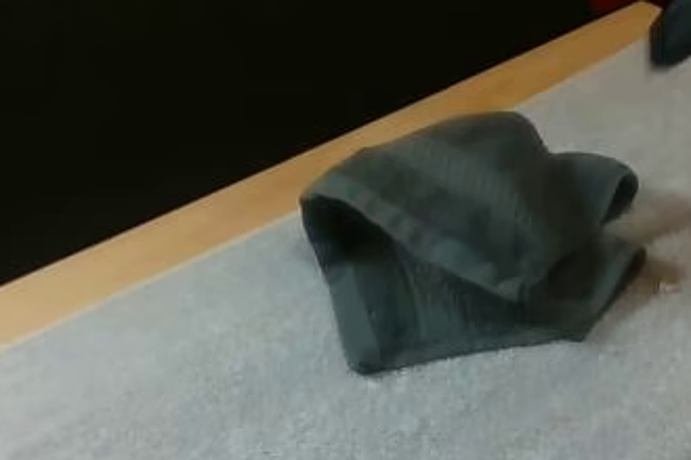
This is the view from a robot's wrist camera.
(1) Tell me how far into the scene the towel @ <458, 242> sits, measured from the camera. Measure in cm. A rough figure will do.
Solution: Its depth is about 63 cm.
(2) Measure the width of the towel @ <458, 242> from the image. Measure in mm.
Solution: It measures about 165 mm.
